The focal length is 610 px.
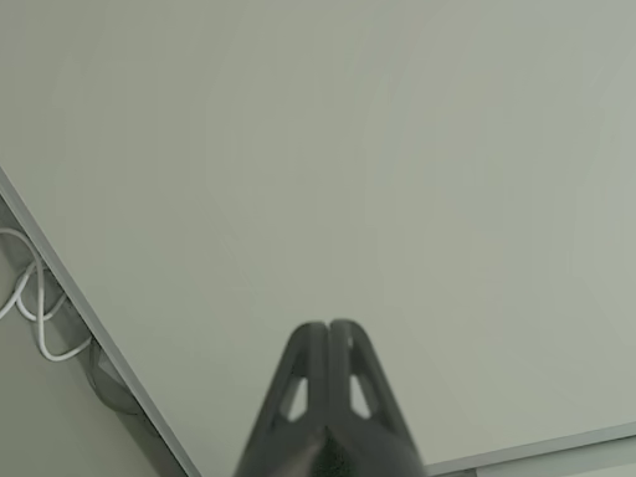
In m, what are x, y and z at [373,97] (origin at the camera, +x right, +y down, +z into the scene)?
(0.060, -0.148, 0.658)

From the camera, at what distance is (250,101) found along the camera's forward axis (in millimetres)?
672

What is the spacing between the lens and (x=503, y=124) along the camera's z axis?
659 mm

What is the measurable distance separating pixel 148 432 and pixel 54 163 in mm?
473

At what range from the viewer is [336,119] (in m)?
0.672

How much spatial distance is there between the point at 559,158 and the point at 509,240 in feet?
0.357

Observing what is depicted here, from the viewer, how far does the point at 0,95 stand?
0.691 m

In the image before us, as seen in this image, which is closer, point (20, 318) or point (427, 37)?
point (427, 37)

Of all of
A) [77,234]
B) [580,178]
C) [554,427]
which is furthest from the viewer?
[554,427]

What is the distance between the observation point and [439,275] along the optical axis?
0.741 metres

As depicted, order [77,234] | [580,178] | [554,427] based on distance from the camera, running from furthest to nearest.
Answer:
[554,427], [77,234], [580,178]

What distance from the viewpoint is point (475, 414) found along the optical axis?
83.1 cm

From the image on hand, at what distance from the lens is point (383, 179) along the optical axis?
696 mm

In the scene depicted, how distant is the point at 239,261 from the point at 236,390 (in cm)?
20.8

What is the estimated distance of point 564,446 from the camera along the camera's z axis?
0.848 meters

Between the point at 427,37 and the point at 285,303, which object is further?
the point at 285,303

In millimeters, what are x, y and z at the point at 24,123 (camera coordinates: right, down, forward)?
(-327, -127, 704)

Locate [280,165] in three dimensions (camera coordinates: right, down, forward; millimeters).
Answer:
(-41, -81, 700)

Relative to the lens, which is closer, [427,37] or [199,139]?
[427,37]

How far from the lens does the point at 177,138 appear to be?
0.696m

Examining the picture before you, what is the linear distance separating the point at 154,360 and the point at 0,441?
21.3 centimetres

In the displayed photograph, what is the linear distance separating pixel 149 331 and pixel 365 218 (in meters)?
0.332

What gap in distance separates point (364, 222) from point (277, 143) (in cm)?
13.6
